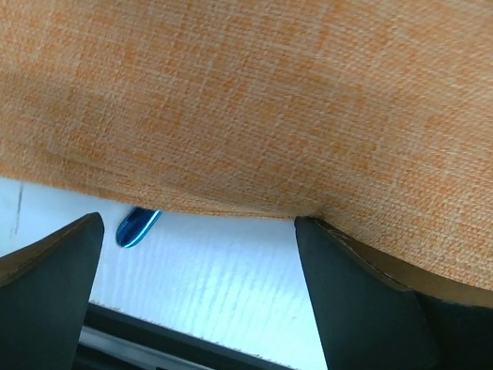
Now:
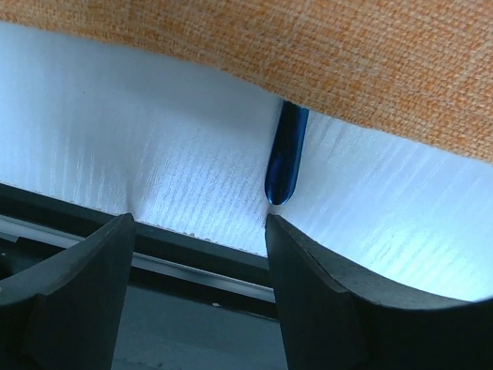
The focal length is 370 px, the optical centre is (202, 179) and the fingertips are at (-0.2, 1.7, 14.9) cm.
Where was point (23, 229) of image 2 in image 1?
[157, 359]
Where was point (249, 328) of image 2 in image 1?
out of view
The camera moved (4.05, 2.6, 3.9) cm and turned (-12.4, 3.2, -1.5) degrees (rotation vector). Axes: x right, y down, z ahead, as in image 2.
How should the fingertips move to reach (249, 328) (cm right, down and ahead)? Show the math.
Match in image 1: out of view, so can't triangulate
Depth ≈ 18.0 cm
Right of the camera = (x - centre x) · depth / focal length = (249 - 202) · 18.0 / 370 = 2.3 cm
Down from the camera = (y - centre y) · depth / focal length = (328 - 179) · 18.0 / 370 = 7.2 cm
From the fingertips = (right, down, depth) - fingertips = (2.3, 7.2, 18.0) - (-0.2, 1.7, 14.9) = (2.5, 5.5, 3.1) cm
Is that point where the fingertips would close? no
